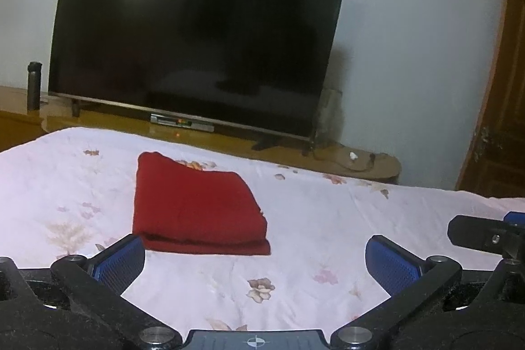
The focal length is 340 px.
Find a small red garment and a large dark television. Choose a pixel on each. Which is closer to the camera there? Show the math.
Small red garment: pixel (187, 210), depth ≈ 51.3 cm
Large dark television: pixel (194, 35), depth ≈ 124.5 cm
Compare the depths: 51.3 < 124.5
Closer: small red garment
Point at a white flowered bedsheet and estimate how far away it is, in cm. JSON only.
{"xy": [56, 196], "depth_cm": 50.8}
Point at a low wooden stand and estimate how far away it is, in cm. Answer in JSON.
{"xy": [13, 124], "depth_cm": 119.8}
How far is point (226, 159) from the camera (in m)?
0.918
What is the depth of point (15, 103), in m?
1.274
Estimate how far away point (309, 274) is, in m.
0.484
